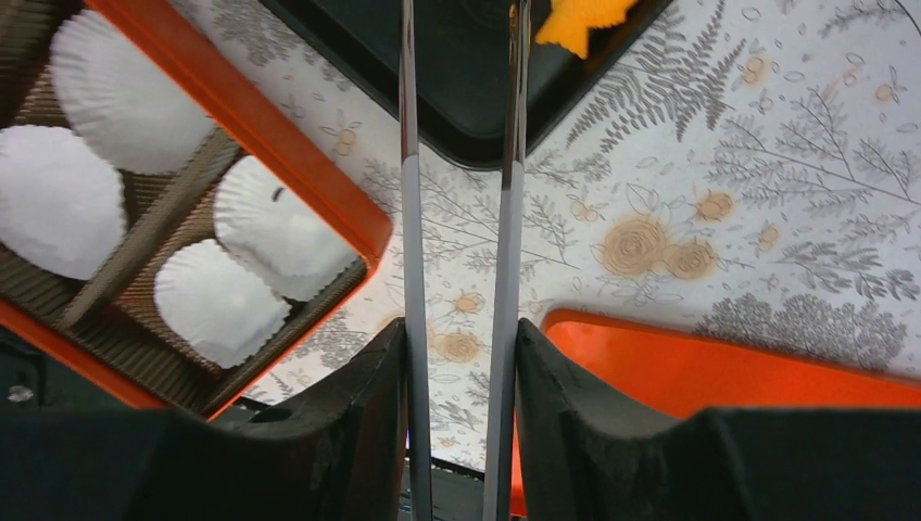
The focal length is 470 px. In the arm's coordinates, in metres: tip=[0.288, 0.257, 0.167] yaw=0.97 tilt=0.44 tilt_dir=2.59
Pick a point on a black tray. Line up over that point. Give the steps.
Black tray: at (350, 27)
Where the gripper would land: (471, 186)
Offset right in the image: about -0.067 m
Offset up in the image: about 0.090 m
Image right, in the arm's axes = (cos(yaw), sin(yaw)) = (cos(0.97), sin(0.97)) = (0.565, 0.825)
Image up, in the arm's axes = (-sin(yaw), cos(yaw)) = (-0.825, 0.565)
Move = offset right * image right + offset up * image up = -0.067 * (0.565, 0.825) + 0.090 * (-0.825, 0.565) = (-0.112, -0.004) m
Goal = tip + move = (0.288, 0.257) + (-0.112, -0.004) = (0.176, 0.253) m
Distance to move = sqrt((-0.112)^2 + (-0.004)^2) = 0.112 m
Already lined up (within 0.02 m)? 0.112 >= 0.02, so no
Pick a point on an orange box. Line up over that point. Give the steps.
Orange box: at (193, 390)
Where the gripper would land: (471, 186)
Offset right in the image: about -0.201 m
Offset up in the image: about -0.142 m
Image right, in the arm's axes = (cos(yaw), sin(yaw)) = (cos(0.97), sin(0.97)) = (0.565, 0.825)
Image up, in the arm's axes = (-sin(yaw), cos(yaw)) = (-0.825, 0.565)
Move = offset right * image right + offset up * image up = -0.201 * (0.565, 0.825) + (-0.142) * (-0.825, 0.565) = (0.004, -0.246) m
Goal = tip + move = (0.288, 0.257) + (0.004, -0.246) = (0.292, 0.011) m
Distance to move = sqrt(0.004^2 + (-0.246)^2) = 0.246 m
Already lined up (within 0.02 m)? 0.246 >= 0.02, so no
